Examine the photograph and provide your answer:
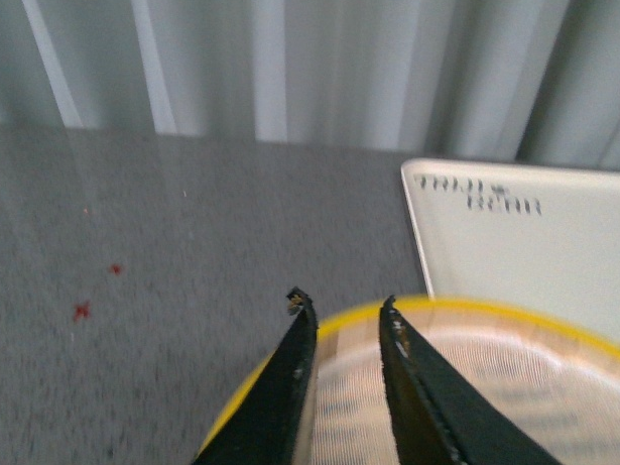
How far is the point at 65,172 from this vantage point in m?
0.479

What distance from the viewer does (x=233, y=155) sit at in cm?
54.9

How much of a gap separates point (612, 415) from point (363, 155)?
432mm

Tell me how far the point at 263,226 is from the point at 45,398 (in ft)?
0.735

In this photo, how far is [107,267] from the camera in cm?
32.8

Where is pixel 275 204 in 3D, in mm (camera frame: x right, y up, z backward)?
(-37, 30, -435)

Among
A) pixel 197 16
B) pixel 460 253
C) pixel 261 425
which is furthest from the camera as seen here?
pixel 197 16

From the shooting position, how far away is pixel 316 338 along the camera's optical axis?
0.276ft

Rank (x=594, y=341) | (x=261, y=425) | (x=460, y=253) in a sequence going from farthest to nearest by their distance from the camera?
(x=460, y=253) → (x=594, y=341) → (x=261, y=425)

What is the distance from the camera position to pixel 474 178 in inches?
20.24

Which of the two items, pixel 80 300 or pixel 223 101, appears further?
pixel 223 101

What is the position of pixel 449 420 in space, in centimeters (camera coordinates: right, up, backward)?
(2.2, -3.0, -6.4)

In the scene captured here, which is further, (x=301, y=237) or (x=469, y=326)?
(x=301, y=237)

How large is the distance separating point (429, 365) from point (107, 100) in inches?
24.18

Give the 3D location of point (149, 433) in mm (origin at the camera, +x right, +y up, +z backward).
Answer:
(-85, -107, -211)

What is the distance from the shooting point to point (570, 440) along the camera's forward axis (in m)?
0.186

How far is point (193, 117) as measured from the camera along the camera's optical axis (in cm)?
56.5

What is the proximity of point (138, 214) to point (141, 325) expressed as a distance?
163 mm

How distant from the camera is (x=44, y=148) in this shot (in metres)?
0.538

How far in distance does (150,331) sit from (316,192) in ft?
0.815

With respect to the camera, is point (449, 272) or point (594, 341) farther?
point (449, 272)

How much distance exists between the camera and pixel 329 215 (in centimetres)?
41.4
